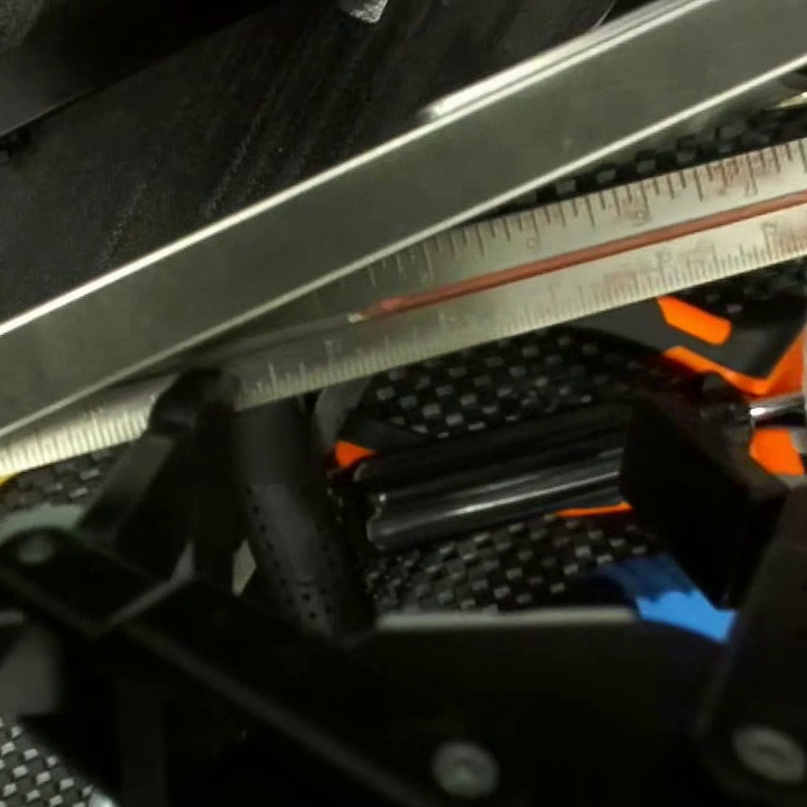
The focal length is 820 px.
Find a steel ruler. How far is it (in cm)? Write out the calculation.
Position in the image: (568, 259)
Edge pixels: (573, 199), (603, 309)
Size in pixels = √((603 - 573)² + (309 - 199)²) = 114 px
Real size ≈ 2.4 cm
Distance = focal length · real size / size in pixels = 820 · 2.4 / 114 = 17.3 cm
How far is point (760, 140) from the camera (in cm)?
18.1
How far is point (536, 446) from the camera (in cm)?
17.5
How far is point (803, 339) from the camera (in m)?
0.186
